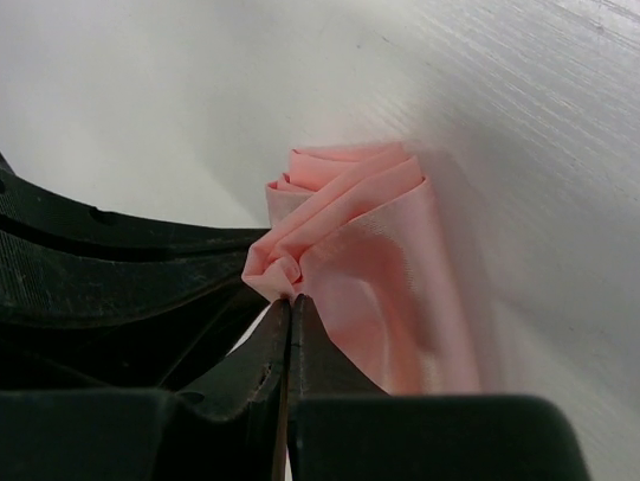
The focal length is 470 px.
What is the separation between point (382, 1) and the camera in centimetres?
15.8

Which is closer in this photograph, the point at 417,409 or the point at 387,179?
the point at 417,409

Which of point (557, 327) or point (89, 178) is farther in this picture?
point (89, 178)

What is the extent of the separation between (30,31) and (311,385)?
1.382 feet

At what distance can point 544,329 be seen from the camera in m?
0.149

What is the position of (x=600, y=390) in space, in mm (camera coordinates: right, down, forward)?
(85, 46, 142)

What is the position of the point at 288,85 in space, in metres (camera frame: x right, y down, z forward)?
(-0.013, -0.065, 0.196)

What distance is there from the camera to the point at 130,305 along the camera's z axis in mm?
119

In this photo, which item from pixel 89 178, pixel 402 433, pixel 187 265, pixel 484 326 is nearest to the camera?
pixel 402 433

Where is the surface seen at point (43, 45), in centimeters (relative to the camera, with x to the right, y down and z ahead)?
(-21.8, -15.3, 36.2)

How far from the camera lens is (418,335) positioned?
0.162 m

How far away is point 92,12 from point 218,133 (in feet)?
0.465

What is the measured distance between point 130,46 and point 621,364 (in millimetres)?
285

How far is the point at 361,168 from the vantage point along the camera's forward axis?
160mm

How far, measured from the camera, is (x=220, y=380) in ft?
0.265

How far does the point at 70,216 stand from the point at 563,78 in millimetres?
139

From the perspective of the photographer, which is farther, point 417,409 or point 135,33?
point 135,33

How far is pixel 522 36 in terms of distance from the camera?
132mm

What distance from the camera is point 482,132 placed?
0.146m

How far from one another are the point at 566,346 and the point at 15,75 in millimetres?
487

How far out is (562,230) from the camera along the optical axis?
0.138 metres

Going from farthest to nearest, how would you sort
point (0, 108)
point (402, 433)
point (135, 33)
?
point (0, 108), point (135, 33), point (402, 433)

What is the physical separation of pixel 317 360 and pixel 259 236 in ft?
0.280
